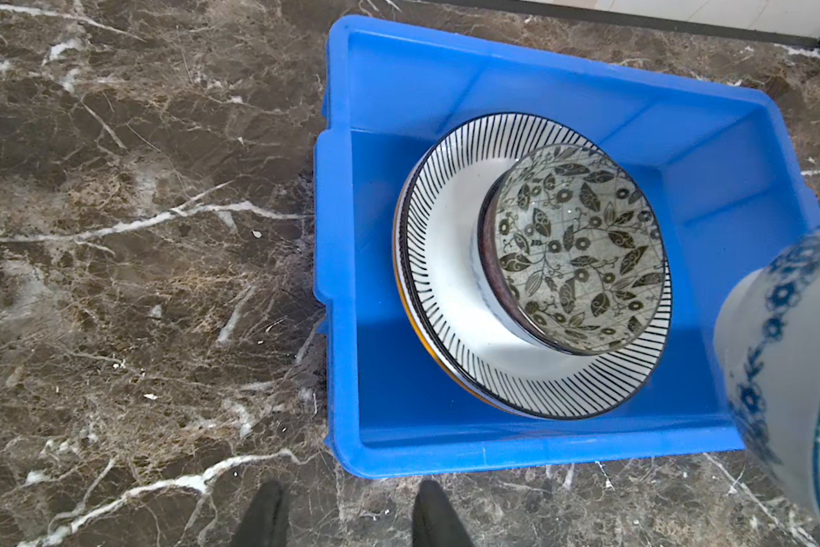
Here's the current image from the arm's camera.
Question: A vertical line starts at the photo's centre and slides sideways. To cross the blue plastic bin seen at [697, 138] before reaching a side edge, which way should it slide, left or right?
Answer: right

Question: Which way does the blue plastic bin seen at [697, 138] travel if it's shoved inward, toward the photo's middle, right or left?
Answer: left

